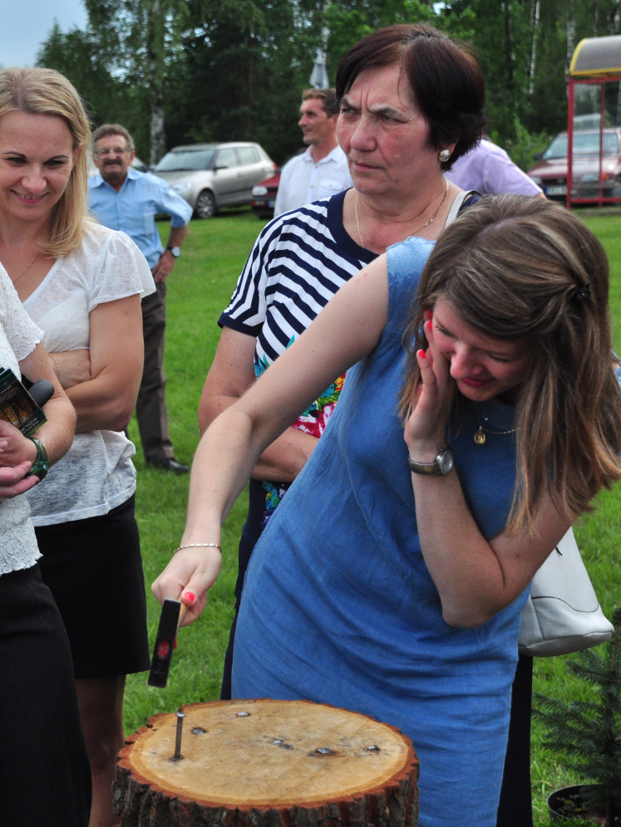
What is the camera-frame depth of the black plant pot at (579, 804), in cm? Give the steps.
Edge pixels: (547, 806), (601, 806)
True span across the line of sight ≈ 16.0 cm
Apparent span = 601 - 547 = 54 px
Focal length ≈ 1110 px
Depth = focal length * true span / apparent span = 1110 * 16.0 / 54 = 328.9 cm
